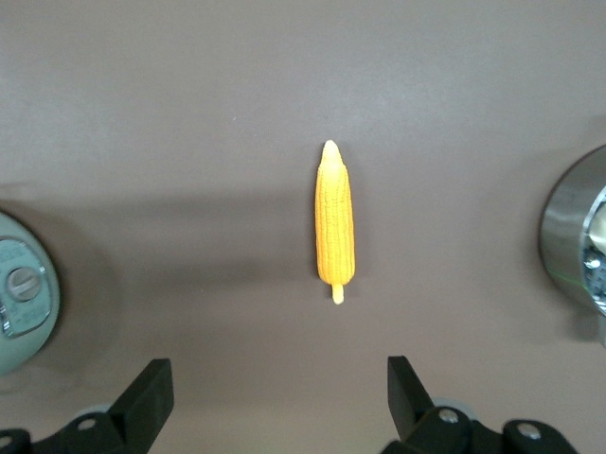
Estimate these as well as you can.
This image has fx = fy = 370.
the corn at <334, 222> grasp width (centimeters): 4.9
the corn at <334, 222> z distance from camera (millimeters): 454
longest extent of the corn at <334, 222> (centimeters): 21.6
